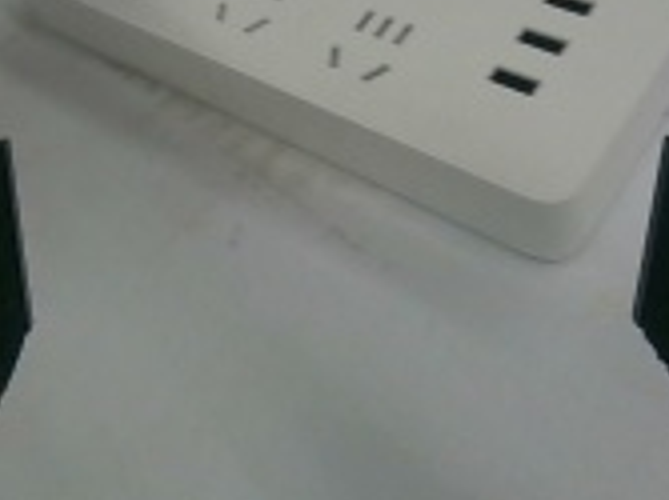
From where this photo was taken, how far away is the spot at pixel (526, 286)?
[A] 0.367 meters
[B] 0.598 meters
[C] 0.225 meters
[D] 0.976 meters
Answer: C
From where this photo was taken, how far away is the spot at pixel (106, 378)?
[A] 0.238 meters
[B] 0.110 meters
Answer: A
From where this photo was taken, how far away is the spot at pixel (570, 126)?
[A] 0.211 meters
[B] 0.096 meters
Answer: A
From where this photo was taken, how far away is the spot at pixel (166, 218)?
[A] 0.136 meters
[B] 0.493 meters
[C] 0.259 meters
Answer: C
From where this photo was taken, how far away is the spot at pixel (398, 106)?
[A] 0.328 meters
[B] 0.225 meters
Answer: B
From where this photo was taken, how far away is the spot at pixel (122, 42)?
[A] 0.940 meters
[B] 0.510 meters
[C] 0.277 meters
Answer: C
